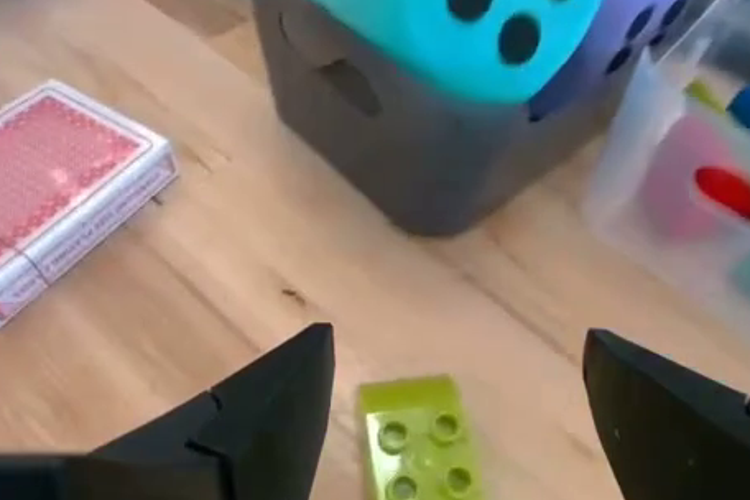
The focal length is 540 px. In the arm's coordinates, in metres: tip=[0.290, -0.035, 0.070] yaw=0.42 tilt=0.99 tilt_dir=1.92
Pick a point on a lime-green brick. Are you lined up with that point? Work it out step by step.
Lime-green brick: at (416, 451)
Spot straight below the gripper: (419, 442)
Gap right in the image ≈ -0.001 m
Gap up in the image ≈ -0.003 m
Image right, in the arm's axes = (cos(yaw), sin(yaw)) = (cos(0.42), sin(0.42)) = (0.913, 0.408)
Image up, in the arm's axes = (-sin(yaw), cos(yaw)) = (-0.408, 0.913)
Move = gap right × image right + gap up × image up = -0.001 × (0.913, 0.408) + (-0.003) × (-0.408, 0.913) = (0.000, -0.003) m
New position = tip + move = (0.290, -0.035) + (0.000, -0.003) = (0.290, -0.038) m
Distance to move = √(0.000² + (-0.003)²) = 0.003 m
Lined up (within 0.02 m)? 0.003 < 0.02, so yes
